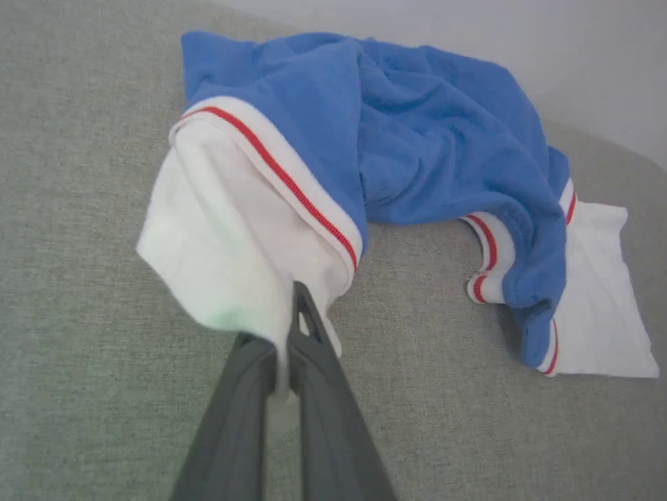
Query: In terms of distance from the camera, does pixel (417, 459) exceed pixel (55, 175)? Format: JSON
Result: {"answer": true}
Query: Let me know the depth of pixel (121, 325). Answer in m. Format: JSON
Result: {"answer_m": 0.125}
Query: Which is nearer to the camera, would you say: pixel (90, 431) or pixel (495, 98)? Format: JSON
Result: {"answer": "pixel (90, 431)"}
